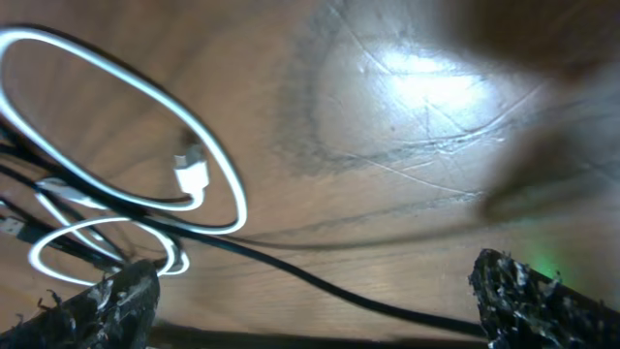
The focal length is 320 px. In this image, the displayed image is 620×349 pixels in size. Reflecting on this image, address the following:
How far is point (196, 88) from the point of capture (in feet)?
0.31

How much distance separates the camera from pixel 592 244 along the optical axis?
0.315 ft

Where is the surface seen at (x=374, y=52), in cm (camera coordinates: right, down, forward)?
(1.5, -2.7, 7.1)

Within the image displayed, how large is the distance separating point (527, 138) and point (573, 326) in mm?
41

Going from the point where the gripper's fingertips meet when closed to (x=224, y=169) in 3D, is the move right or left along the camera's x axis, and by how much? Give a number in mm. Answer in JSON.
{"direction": "left", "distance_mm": 31}

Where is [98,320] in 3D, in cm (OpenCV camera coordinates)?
(-4.6, 3.3, 6.9)

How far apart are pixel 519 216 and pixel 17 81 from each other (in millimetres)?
182

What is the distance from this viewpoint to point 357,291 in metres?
0.17

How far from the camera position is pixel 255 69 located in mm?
83

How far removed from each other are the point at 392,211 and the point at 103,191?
15.0 cm

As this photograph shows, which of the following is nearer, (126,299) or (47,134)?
(126,299)

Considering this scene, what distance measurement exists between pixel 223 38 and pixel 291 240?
0.10 metres

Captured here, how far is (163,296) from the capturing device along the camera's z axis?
1.042ft

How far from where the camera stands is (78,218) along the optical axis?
0.21 metres

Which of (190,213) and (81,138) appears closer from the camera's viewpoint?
(81,138)

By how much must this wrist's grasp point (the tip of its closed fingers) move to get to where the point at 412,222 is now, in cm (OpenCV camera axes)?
(3.8, -1.7, 1.8)

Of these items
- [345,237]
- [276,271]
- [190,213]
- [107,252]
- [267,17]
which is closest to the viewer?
[267,17]

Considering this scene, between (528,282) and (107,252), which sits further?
(107,252)

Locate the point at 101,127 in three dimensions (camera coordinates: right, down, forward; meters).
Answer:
(-0.082, -0.018, 0.124)

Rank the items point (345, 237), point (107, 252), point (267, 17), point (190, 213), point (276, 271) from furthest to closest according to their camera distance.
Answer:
point (107, 252) > point (276, 271) > point (190, 213) > point (345, 237) > point (267, 17)

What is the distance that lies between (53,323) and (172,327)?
17.68 inches

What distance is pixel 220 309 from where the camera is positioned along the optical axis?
11.48 inches

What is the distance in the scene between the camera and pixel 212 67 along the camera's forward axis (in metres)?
0.09

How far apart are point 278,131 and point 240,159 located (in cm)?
2.3

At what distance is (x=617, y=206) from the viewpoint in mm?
83

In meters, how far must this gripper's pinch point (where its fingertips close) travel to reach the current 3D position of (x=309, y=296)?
0.11

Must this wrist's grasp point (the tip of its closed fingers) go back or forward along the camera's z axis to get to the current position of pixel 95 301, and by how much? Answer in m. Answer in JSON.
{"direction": "back", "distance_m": 0.026}
